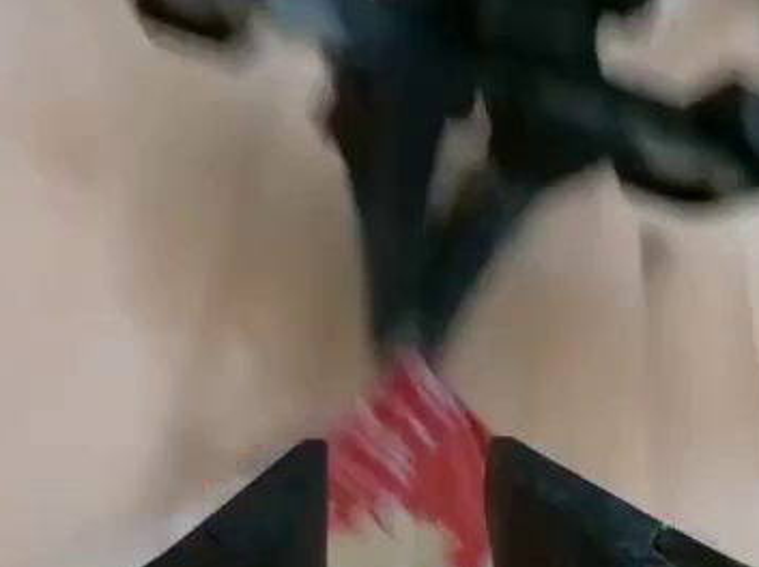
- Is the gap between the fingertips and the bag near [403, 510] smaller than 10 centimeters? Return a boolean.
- true
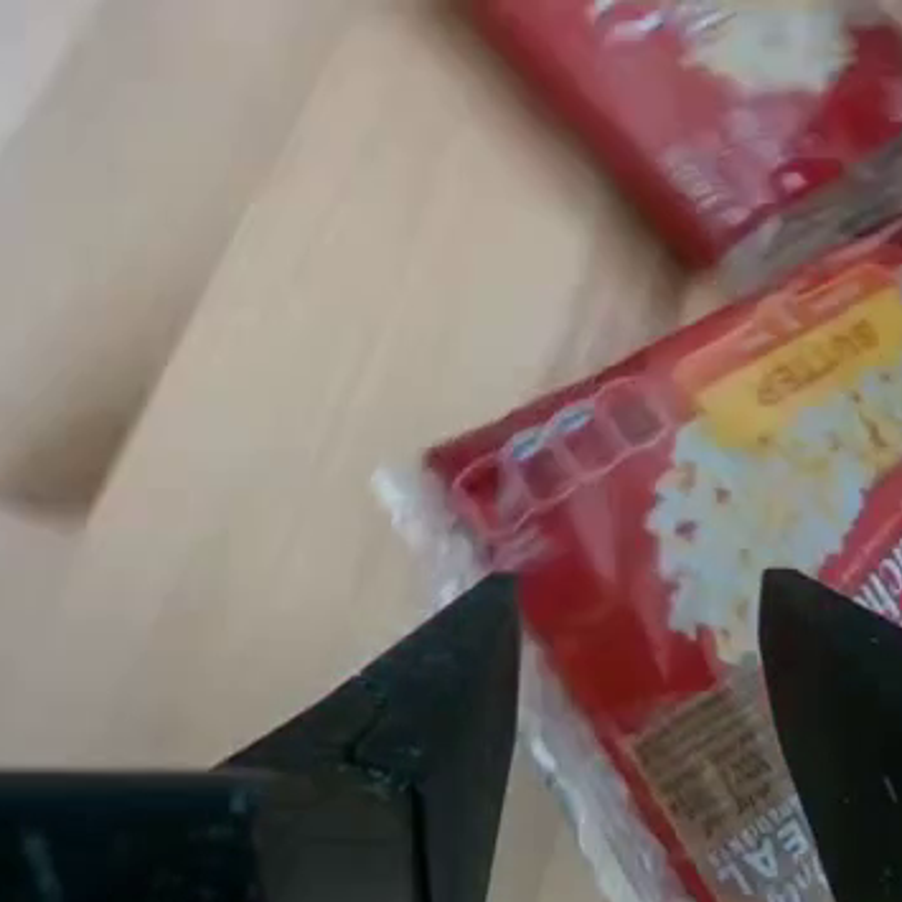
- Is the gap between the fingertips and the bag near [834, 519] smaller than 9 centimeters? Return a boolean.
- true
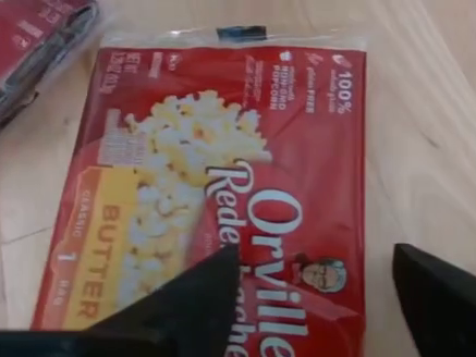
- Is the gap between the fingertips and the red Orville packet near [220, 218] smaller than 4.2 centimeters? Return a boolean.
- true
